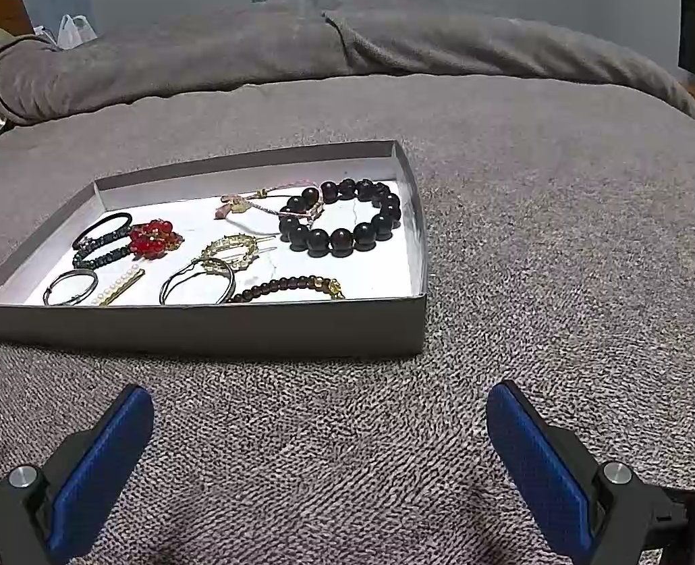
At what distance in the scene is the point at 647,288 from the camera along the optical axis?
20.6cm

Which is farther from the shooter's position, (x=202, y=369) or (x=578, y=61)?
(x=578, y=61)

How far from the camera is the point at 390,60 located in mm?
673

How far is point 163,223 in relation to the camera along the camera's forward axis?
0.280 metres

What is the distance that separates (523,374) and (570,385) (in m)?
0.023

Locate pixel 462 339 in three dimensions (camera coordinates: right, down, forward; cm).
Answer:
(5.5, 2.7, 19.1)

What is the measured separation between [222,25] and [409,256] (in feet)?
3.502

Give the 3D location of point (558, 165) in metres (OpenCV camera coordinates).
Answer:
(0.201, -0.108, 0.348)

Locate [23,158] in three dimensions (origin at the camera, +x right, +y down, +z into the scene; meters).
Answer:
(-0.595, -0.231, 0.575)

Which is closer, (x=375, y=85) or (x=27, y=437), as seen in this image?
(x=27, y=437)

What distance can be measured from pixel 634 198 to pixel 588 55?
0.551 m

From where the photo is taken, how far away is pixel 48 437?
0.155 meters

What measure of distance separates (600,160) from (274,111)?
1.402ft

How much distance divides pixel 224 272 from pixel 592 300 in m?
0.221

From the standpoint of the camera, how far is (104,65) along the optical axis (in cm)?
75.1

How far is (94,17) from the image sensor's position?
172.8 cm

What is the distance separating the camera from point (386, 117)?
48.2cm

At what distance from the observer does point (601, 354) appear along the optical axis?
6.74 inches

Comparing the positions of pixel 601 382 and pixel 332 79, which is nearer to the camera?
pixel 601 382

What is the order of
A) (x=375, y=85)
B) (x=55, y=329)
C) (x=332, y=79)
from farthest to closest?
1. (x=332, y=79)
2. (x=375, y=85)
3. (x=55, y=329)

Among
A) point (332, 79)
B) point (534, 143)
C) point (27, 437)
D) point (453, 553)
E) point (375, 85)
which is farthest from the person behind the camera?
point (332, 79)

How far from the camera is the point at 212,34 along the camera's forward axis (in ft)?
2.595

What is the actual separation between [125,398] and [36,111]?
1083 millimetres
